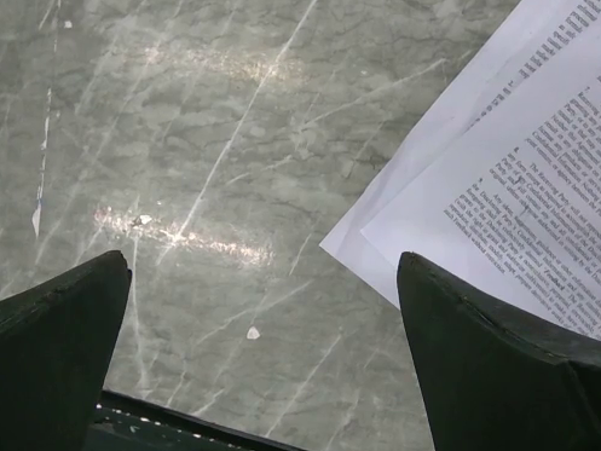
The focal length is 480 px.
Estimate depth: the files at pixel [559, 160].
10.7 inches
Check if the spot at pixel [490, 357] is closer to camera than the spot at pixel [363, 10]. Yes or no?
Yes
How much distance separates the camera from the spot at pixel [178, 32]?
11.7 inches
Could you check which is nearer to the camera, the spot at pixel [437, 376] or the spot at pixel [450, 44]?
The spot at pixel [437, 376]
